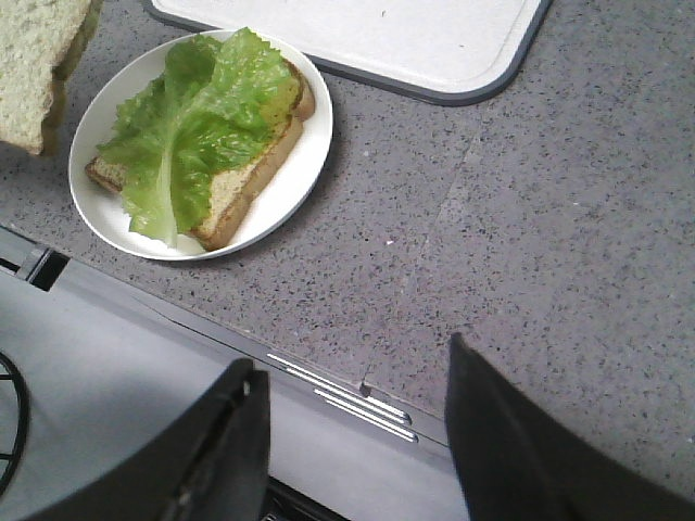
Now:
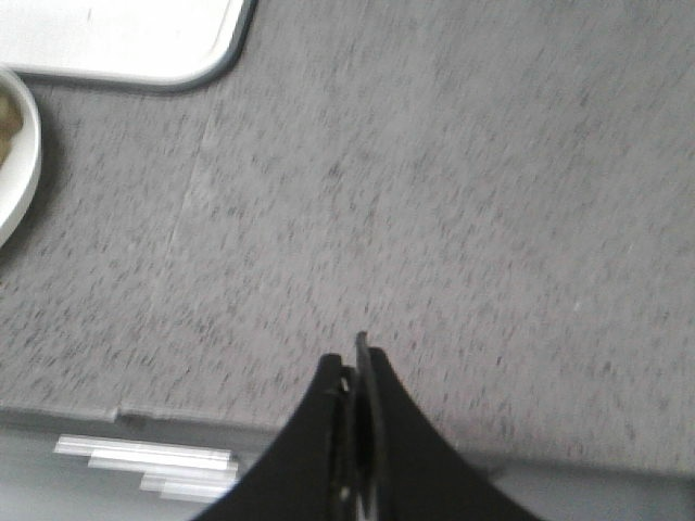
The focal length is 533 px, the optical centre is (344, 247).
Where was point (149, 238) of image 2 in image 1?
[405, 239]
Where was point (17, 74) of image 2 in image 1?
[315, 64]
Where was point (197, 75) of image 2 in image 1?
[473, 90]
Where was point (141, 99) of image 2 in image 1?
[416, 104]
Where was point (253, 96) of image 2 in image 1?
[523, 118]
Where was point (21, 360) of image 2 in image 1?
[291, 319]
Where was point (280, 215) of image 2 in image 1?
[529, 246]
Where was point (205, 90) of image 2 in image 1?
[477, 104]
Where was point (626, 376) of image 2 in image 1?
out of view
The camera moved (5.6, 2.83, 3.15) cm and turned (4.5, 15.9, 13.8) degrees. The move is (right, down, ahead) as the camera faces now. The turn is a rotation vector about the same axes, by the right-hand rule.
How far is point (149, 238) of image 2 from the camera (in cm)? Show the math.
In image 1: (405, 239)
Lens distortion: small
Corrected for the turn = (405, 239) rotated by (-4.5, -15.9, -13.8) degrees = (259, 284)
Disparity in x = 259 - 149 = 110 px
Pixels from centre = 259 - 344 = -85 px
Depth = (focal length * move right - pixels from centre * move ahead) / disparity = (533 * 5.6 - (-85) * 3.15) / 110 = (2984.8 - (-267.75)) / 110 = 3252.55 / 110 = 29.6 cm
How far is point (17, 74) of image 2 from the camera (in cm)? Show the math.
In image 1: (315, 64)
Lens distortion: small
Corrected for the turn = (315, 64) rotated by (-4.5, -15.9, -13.8) degrees = (123, 130)
Disparity in x = 123 - 17 = 106 px
Pixels from centre = 123 - 344 = -221 px
Depth = (focal length * move right - pixels from centre * move ahead) / disparity = (533 * 5.6 - (-221) * 3.15) / 106 = (2984.8 - (-696.15)) / 106 = 3680.95 / 106 = 34.7 cm
